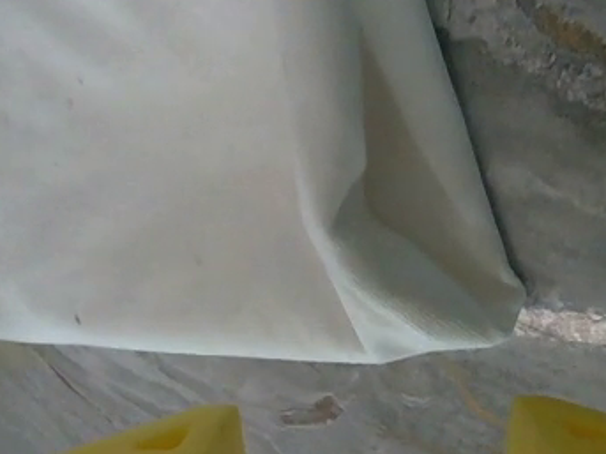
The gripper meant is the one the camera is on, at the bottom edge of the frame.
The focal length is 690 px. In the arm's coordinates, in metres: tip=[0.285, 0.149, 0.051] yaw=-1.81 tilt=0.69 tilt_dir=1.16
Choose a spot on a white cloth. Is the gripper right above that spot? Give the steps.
White cloth: pixel (112, 2)
Spot straight below the gripper: (471, 350)
Error right in the picture ≈ -0.092 m
Error up in the picture ≈ 0.052 m
Picture right, in the arm's axes = (cos(yaw), sin(yaw)) = (cos(-1.81), sin(-1.81)) = (-0.237, -0.972)
Picture up, in the arm's axes = (-sin(yaw), cos(yaw)) = (0.972, -0.237)
Move = error right × picture right + error up × picture up = -0.092 × (-0.237, -0.972) + 0.052 × (0.972, -0.237) = (0.072, 0.077) m
New position = tip + move = (0.285, 0.149) + (0.072, 0.077) = (0.357, 0.226) m
Distance to move = √(0.072² + 0.077²) = 0.105 m
Lined up (within 0.02 m)? 0.105 ≥ 0.02, so no
